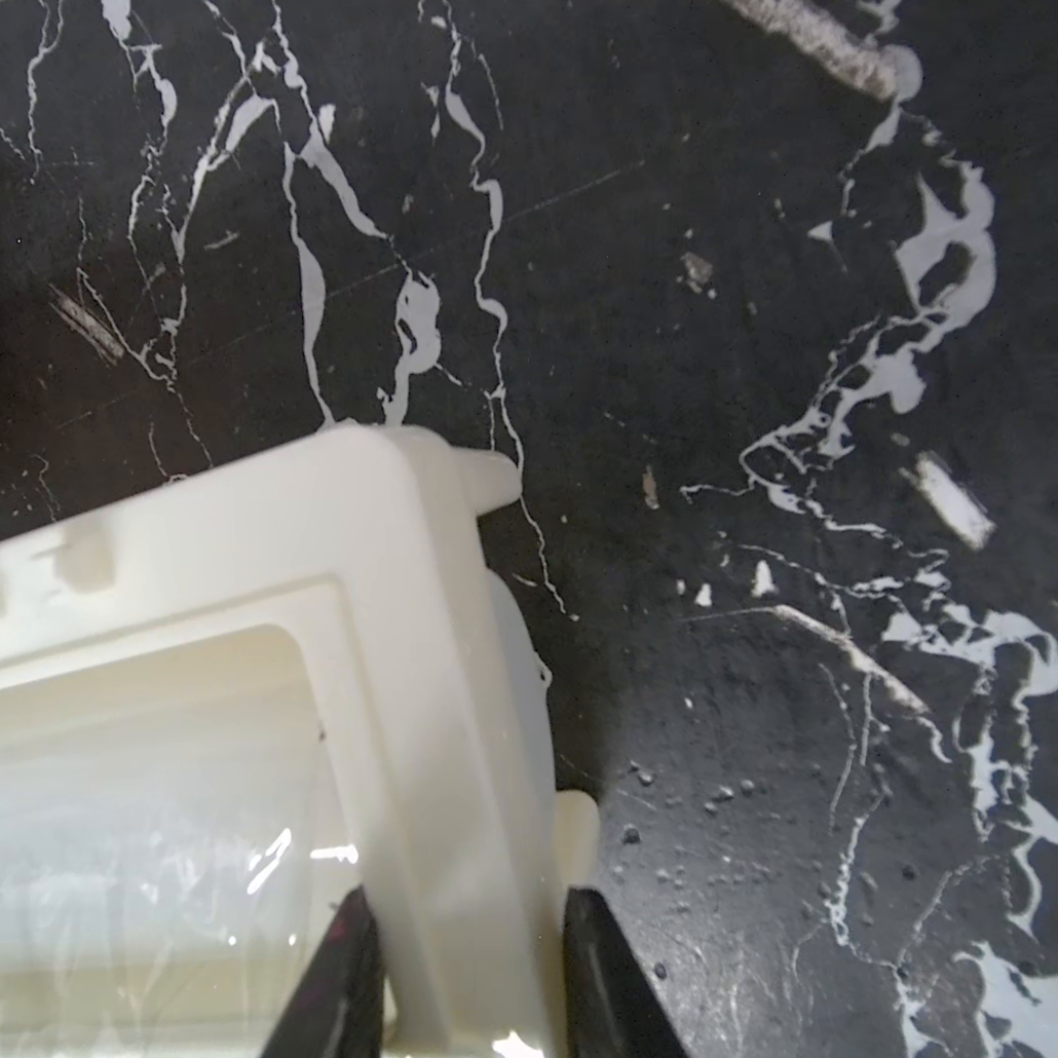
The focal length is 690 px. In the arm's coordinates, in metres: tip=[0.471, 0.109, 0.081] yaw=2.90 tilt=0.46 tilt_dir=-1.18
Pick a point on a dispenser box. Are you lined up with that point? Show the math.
Dispenser box: pixel (163, 601)
Spot straight below the gripper: (482, 927)
Gap right in the picture ≈ -0.036 m
Gap up in the picture ≈ 0.044 m
Picture right, in the arm's axes = (cos(yaw), sin(yaw)) = (cos(2.90), sin(2.90)) = (-0.971, 0.239)
Picture up, in the arm's axes = (-sin(yaw), cos(yaw)) = (-0.239, -0.971)
Move = gap right * picture right + gap up * picture up = -0.036 * (-0.971, 0.239) + 0.044 * (-0.239, -0.971) = (0.024, -0.051) m
Target = tip + move = (0.471, 0.109) + (0.024, -0.051) = (0.495, 0.058) m
Distance to move = sqrt(0.024^2 + (-0.051)^2) = 0.056 m
Lined up (within 0.02 m)? 0.056 >= 0.02, so no
